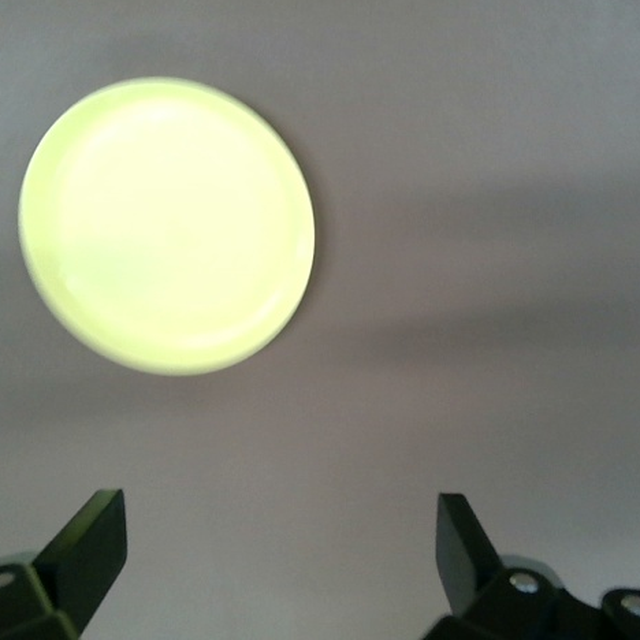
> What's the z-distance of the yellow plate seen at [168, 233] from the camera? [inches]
13.6 in
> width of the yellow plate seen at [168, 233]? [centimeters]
18.6 cm
